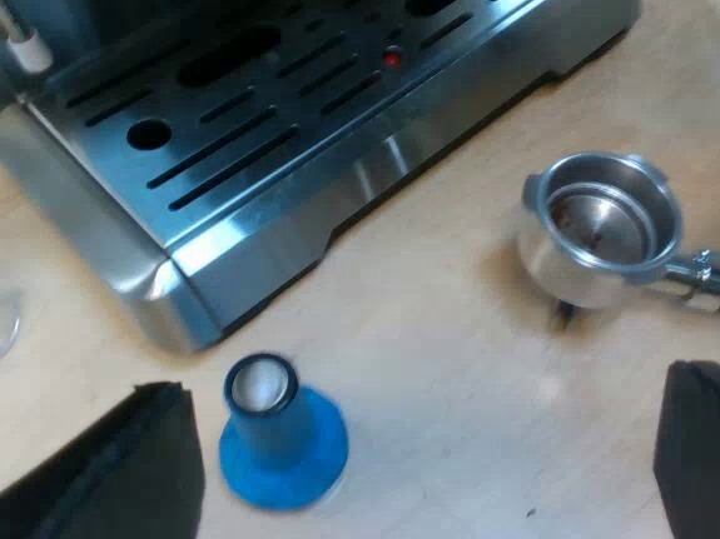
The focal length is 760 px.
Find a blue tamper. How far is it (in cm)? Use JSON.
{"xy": [284, 438], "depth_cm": 26.4}
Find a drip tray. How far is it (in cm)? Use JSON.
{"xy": [246, 126], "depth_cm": 33.6}
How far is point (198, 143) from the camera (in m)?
0.33
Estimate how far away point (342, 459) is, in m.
0.30
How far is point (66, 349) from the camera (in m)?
0.34
